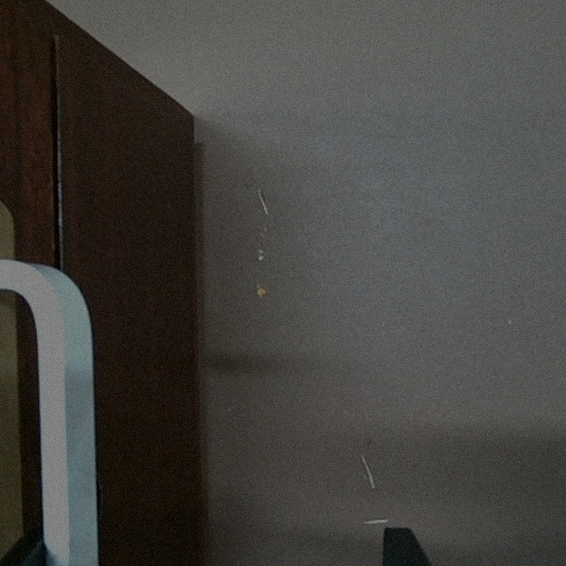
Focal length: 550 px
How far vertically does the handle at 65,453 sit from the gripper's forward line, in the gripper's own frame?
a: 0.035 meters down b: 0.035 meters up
b
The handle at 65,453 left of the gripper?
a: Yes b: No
a
